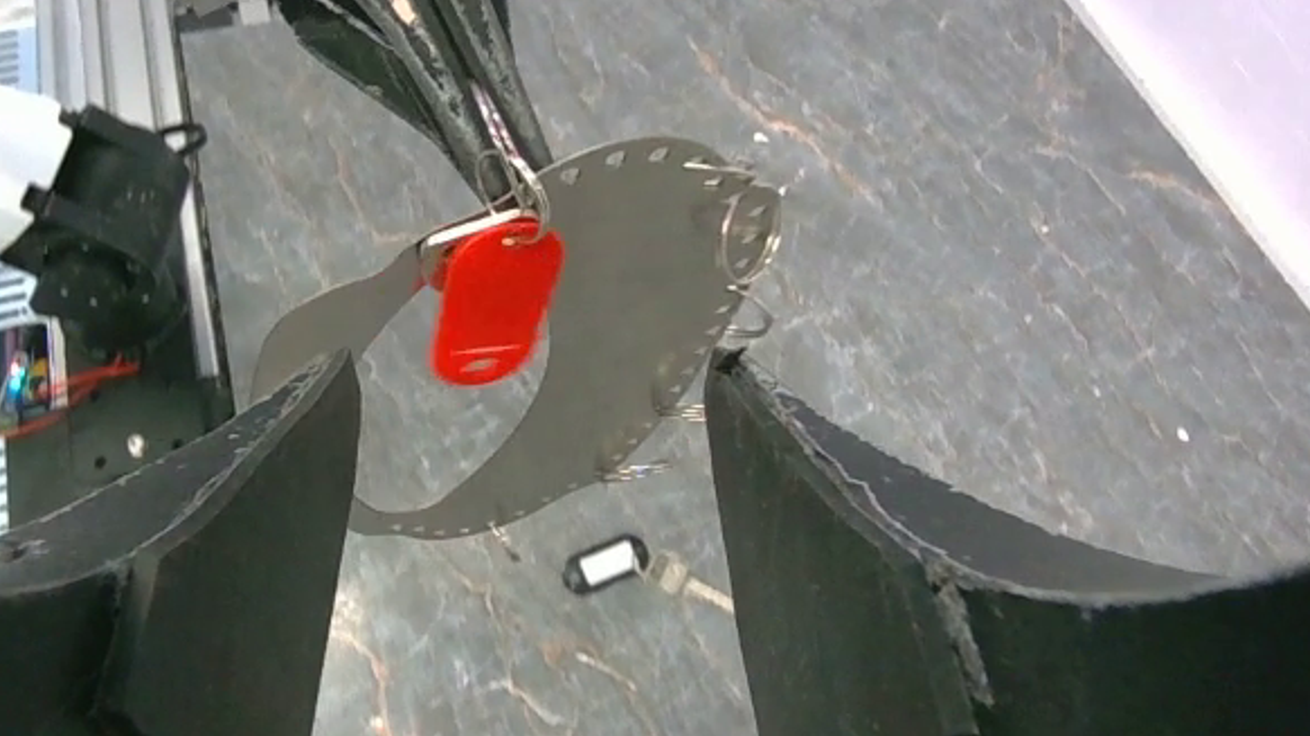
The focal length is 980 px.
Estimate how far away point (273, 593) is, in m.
0.10
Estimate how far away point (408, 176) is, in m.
0.65
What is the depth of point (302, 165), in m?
0.64
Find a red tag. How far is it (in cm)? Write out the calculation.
Pixel: (496, 275)
Opposite edges: (441, 300), (549, 303)
Span in the image = √((549 - 441)² + (303 - 300)²) = 108 px
Actual span ≈ 2.1 cm
Depth = focal length · actual span / span in the image = 980 · 2.1 / 108 = 19.1 cm
